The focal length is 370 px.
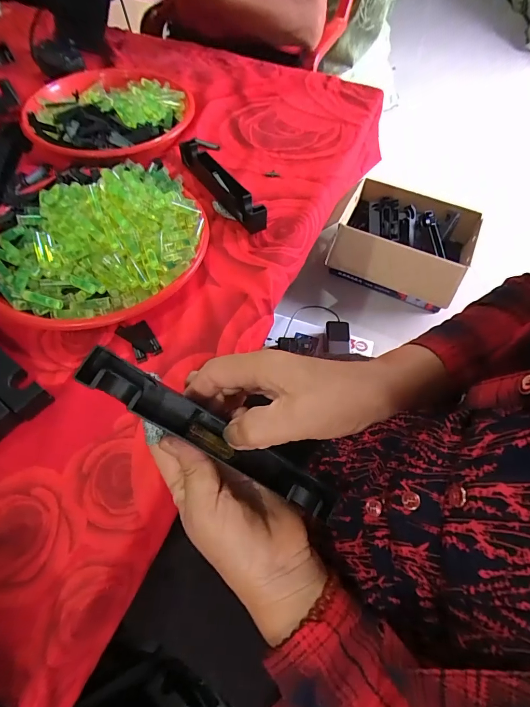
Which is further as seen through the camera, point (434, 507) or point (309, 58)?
point (309, 58)

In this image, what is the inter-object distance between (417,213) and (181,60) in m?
0.744

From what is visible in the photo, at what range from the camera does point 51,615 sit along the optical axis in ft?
0.878

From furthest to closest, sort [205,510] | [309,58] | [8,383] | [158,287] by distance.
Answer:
[309,58]
[158,287]
[8,383]
[205,510]

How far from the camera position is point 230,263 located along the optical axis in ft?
1.465

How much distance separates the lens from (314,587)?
0.240 m

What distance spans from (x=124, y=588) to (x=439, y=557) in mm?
243

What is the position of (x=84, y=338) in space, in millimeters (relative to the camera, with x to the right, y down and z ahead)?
(-189, -16, 386)

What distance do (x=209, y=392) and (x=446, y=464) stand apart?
6.92 inches

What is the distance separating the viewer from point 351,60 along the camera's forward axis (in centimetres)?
131.5

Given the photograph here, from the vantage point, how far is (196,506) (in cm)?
23.8

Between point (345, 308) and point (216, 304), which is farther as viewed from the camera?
point (345, 308)

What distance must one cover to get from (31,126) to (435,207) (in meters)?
1.006

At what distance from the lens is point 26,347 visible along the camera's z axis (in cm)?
38.2

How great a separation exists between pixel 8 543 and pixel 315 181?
0.537 m

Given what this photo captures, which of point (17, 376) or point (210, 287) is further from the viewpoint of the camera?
point (210, 287)

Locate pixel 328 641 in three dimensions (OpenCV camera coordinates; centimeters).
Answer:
(3.7, 17.0, 21.7)

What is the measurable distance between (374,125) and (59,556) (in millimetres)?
797

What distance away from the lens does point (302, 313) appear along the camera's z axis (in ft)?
2.951

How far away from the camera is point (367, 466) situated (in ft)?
0.993

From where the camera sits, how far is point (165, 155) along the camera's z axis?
21.52 inches

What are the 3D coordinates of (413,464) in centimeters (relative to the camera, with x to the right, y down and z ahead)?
(10.8, 8.0, 26.8)

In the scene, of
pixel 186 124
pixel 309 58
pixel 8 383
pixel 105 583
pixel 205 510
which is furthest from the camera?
pixel 309 58
